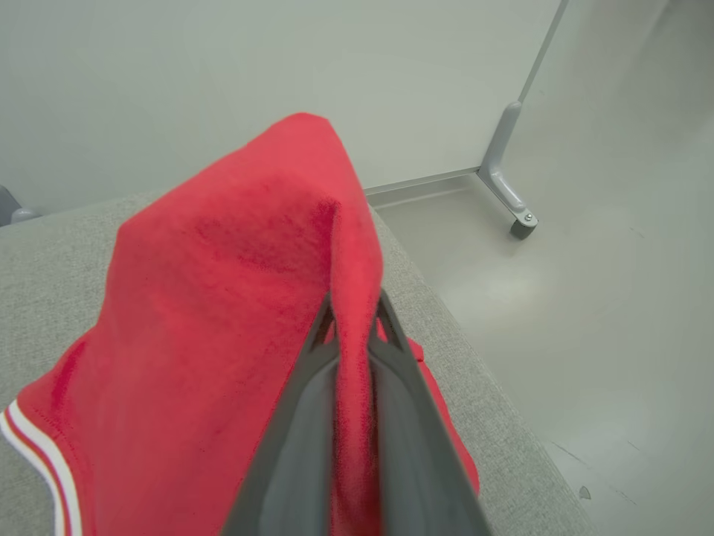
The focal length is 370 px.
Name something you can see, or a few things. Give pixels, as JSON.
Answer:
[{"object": "red white-trimmed cloth garment", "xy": [201, 298]}]

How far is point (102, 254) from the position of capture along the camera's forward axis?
0.895ft

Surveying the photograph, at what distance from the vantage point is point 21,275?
253 mm

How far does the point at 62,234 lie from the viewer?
286mm

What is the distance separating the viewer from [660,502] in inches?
20.28

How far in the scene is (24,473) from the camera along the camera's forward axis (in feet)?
0.61

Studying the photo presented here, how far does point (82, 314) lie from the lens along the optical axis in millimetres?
243

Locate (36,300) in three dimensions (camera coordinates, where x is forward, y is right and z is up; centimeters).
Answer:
(24.3, -22.6, -2.3)

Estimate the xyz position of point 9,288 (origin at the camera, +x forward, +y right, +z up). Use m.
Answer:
(0.245, -0.251, -0.015)

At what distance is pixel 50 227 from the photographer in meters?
0.29

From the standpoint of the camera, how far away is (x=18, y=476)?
0.605ft
